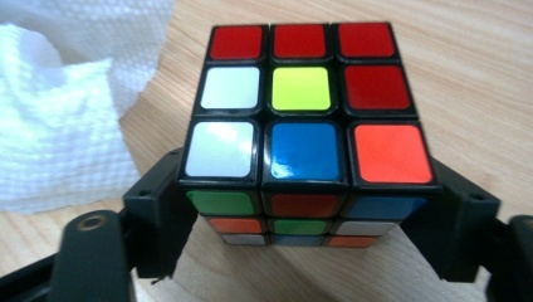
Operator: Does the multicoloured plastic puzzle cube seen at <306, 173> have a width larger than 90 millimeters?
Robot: No
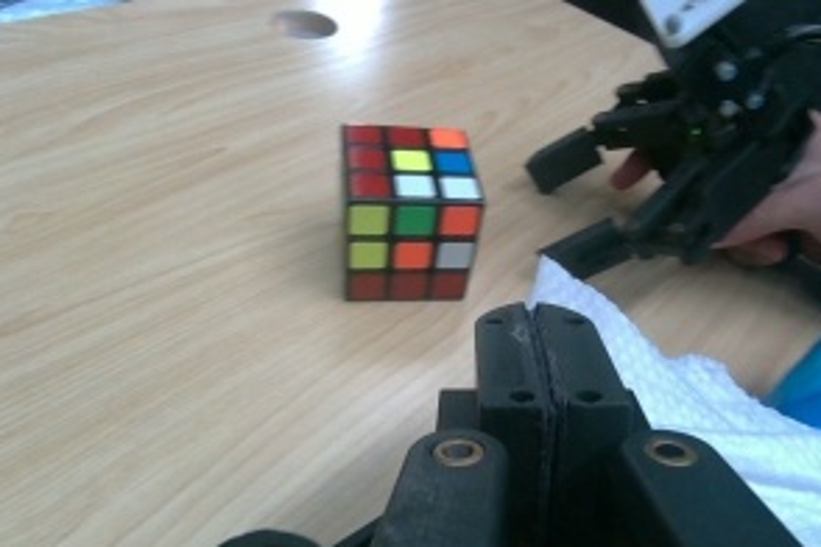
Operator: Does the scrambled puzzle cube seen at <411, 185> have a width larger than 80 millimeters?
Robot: No
